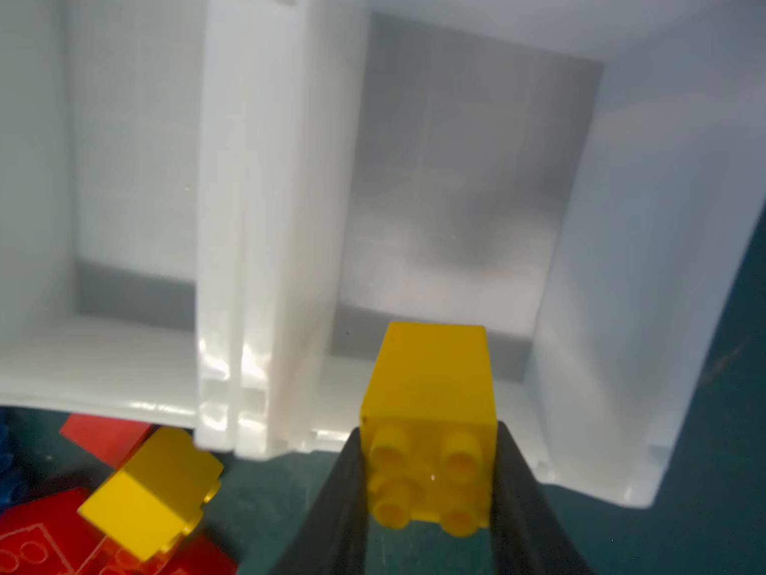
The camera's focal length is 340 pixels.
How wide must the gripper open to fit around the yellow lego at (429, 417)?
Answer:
about 31 mm
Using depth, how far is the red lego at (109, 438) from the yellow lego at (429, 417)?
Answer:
about 184 mm
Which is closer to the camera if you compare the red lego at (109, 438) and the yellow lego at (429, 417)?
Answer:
the yellow lego
